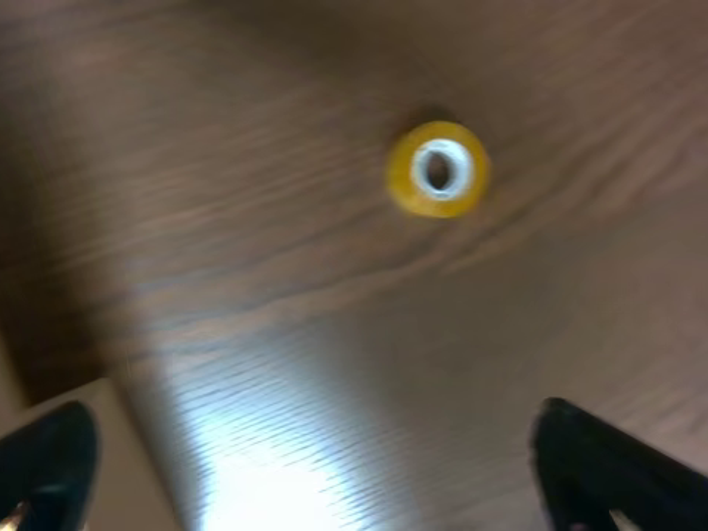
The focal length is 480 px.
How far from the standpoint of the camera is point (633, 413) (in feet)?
1.180

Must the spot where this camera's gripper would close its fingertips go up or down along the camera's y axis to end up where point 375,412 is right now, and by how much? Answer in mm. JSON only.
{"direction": "down", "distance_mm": 60}

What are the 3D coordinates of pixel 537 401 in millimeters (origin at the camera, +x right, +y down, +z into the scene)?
(125, 93, 340)

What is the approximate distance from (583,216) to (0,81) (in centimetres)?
36.1

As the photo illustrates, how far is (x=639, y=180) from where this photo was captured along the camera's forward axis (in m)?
0.340

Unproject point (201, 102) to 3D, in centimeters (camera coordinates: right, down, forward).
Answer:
(-8.7, -9.3, 26.6)

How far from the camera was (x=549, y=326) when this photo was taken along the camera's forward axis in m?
0.335

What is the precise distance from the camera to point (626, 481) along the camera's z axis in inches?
2.81

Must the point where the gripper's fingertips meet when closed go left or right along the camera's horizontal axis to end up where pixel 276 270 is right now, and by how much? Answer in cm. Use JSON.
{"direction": "left", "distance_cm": 3.8}

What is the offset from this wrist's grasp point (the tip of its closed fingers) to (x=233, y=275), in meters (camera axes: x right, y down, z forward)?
(-0.063, -0.029, 0.186)

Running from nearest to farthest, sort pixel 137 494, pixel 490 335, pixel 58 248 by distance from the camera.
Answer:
pixel 58 248 < pixel 137 494 < pixel 490 335

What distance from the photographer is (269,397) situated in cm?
29.4

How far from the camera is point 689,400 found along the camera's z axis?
370 mm

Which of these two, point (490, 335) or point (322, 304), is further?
point (490, 335)

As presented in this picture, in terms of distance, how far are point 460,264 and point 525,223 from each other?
52 millimetres

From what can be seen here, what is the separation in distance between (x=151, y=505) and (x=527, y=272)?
0.281 metres

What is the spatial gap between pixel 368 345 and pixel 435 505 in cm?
12.3

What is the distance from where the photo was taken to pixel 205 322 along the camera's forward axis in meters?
0.279

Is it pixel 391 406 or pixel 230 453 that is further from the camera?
pixel 391 406

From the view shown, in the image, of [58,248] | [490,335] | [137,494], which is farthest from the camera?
[490,335]

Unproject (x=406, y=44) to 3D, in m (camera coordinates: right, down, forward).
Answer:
(0.031, -0.133, 0.291)

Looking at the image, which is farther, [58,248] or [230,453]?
[230,453]

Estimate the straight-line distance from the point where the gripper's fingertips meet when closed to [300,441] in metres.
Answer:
0.222

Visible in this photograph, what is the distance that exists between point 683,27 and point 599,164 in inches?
4.21

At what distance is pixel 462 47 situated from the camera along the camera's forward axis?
11.80 inches

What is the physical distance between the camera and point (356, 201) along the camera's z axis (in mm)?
294

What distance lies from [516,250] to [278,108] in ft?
0.582
